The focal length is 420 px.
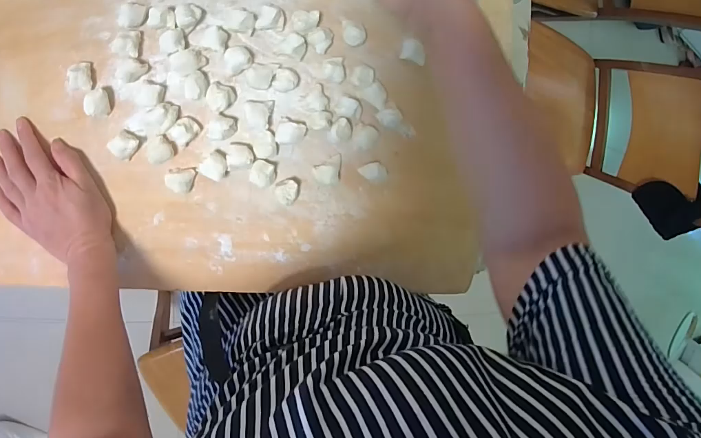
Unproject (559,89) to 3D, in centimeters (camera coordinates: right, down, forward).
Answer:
(56.8, -34.5, 98.9)

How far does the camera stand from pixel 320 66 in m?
0.430

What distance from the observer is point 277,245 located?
47.7 centimetres

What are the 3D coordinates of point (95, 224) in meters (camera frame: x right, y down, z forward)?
(-0.248, 0.002, 0.362)

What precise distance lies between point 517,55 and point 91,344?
0.642 meters

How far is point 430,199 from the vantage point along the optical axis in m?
0.519

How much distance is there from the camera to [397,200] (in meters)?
0.510

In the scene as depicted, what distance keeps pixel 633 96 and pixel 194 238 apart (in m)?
1.163

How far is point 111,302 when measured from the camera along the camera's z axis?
1.101 feet

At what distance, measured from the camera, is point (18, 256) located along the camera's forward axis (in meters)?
0.375

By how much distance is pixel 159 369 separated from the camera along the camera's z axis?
2.748 ft

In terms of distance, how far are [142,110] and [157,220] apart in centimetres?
12.1

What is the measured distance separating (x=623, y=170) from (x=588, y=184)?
0.125m

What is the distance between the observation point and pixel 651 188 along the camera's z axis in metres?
0.936

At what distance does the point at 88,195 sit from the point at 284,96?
0.740ft

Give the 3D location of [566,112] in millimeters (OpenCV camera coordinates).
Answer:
(596, -291, 1009)

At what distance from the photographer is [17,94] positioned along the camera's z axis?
325 millimetres
